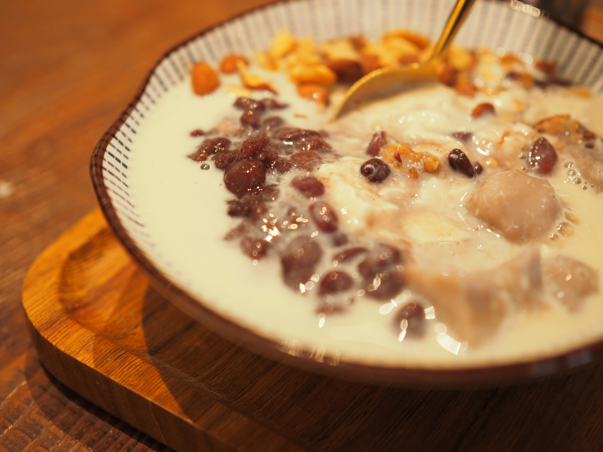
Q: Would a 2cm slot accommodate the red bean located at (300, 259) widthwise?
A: Yes
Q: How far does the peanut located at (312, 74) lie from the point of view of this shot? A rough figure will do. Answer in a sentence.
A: I'd estimate 20cm.
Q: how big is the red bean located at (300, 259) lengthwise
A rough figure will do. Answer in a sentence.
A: It's 1cm long.
